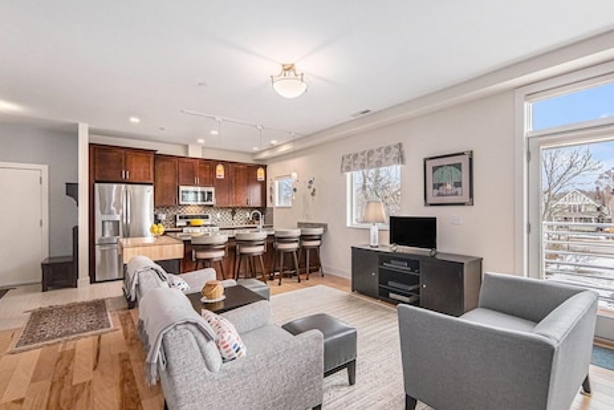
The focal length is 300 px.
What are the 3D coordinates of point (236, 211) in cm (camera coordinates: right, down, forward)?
(-180, 18, 781)

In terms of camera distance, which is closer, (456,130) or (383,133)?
(456,130)

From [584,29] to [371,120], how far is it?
263cm

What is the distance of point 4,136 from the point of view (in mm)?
5338

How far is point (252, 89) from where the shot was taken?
3.74m

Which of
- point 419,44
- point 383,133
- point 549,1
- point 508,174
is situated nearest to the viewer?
point 549,1

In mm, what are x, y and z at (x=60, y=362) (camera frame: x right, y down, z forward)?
(-2139, 1379, 2640)

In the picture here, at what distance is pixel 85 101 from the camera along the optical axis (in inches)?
164

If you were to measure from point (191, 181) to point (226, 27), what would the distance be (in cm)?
485

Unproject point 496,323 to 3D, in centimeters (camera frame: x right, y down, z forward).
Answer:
(138, 86, 210)

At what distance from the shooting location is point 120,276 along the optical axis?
5.59 m

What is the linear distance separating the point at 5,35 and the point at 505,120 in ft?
16.1

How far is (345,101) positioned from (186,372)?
373cm

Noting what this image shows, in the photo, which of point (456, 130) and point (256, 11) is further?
point (456, 130)

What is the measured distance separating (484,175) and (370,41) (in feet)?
7.08

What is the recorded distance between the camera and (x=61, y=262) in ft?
16.5

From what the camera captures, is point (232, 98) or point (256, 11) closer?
point (256, 11)

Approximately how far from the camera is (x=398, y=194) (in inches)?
188

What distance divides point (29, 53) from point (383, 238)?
479 centimetres

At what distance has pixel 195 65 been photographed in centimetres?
311

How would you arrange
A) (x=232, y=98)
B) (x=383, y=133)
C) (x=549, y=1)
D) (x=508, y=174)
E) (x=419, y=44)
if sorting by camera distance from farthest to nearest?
(x=383, y=133) → (x=232, y=98) → (x=508, y=174) → (x=419, y=44) → (x=549, y=1)

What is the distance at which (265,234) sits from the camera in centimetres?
497

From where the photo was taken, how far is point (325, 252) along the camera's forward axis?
6051 mm
